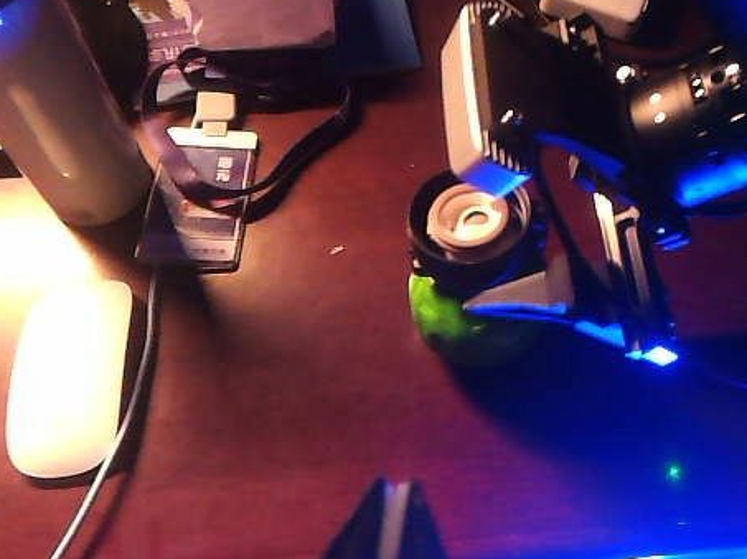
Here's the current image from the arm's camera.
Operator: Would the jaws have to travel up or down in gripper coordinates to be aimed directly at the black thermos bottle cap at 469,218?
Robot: Down.
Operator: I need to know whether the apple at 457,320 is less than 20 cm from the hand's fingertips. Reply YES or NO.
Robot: NO.
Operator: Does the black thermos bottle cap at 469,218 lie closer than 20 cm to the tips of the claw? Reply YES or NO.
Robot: NO.
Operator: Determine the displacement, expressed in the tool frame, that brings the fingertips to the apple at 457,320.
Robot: 0.2 cm right; 16.7 cm down; 24.4 cm forward.
